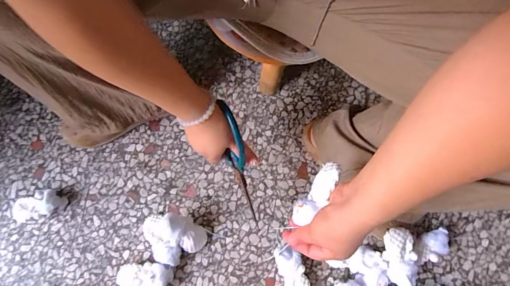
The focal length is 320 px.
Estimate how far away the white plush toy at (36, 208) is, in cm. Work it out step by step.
Opposite edges: (11, 214), (67, 197)
Real size ≈ 10.3 cm
Size in the image = sqrt((67 - 11)^2 + (214 - 197)^2) = 59 px
Distance from the camera = focal length * real size / size in the image = 320 * 10.3 / 59 = 55.9 cm
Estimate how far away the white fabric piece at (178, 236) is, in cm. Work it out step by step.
Opposite edges: (143, 235), (207, 235)
Real size ≈ 10.7 cm
Size in the image = 207 - 143 = 64 px
Distance from the camera = focal length * real size / size in the image = 320 * 10.7 / 64 = 53.5 cm
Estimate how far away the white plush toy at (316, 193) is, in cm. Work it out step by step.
Opposite edges: (337, 166), (295, 225)
Real size ≈ 8.7 cm
Size in the image = sqrt((337 - 295)^2 + (225 - 166)^2) = 72 px
Distance from the camera = focal length * real size / size in the image = 320 * 8.7 / 72 = 38.7 cm
